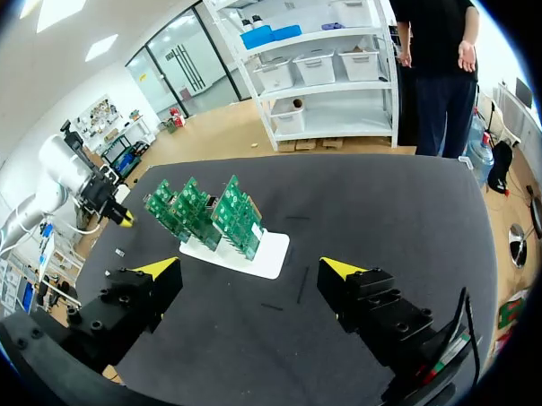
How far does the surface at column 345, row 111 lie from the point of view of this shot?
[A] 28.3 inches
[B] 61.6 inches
B
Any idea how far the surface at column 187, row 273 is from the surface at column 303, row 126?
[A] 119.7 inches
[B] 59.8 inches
B
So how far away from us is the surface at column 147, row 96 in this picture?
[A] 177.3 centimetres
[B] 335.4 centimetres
B
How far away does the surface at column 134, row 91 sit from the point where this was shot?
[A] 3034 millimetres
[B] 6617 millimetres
A
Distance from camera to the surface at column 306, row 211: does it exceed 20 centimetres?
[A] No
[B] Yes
B
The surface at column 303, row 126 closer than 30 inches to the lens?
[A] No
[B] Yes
A
